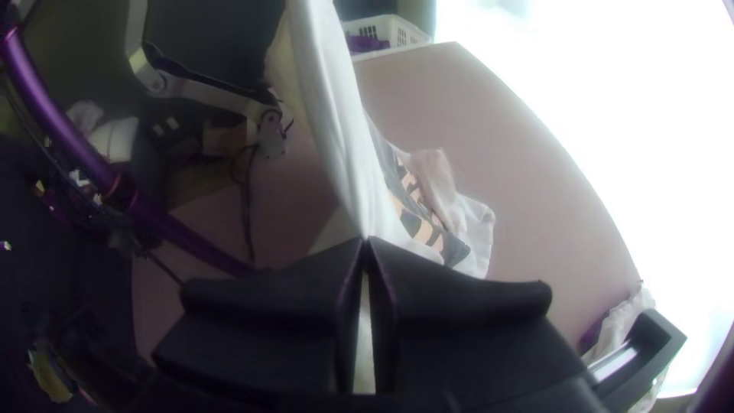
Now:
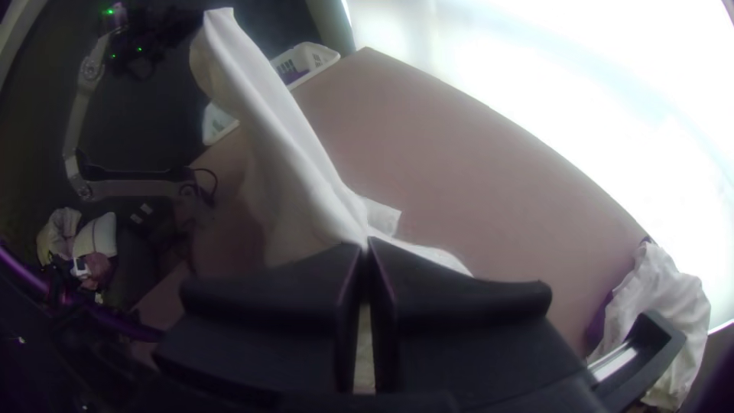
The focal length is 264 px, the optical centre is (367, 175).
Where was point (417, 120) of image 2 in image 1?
[494, 123]
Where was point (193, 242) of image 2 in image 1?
[253, 169]
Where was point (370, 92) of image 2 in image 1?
[455, 84]
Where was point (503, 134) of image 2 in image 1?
[558, 159]
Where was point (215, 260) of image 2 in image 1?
[279, 192]
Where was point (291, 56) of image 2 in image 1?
[376, 23]
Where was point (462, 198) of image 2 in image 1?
[520, 198]
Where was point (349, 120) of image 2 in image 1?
[434, 102]
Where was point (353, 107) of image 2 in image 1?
[439, 92]
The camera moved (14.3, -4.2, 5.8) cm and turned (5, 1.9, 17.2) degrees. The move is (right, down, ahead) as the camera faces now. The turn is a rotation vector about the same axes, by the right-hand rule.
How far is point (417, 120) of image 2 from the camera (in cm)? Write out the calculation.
Same point in image 1: (494, 123)
Lens distortion: too large to triangulate
Depth by eye ≈ 55.6 cm
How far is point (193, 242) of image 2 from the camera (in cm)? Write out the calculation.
Same point in image 1: (253, 169)
Lens distortion: too large to triangulate
Depth by eye ≈ 52.4 cm
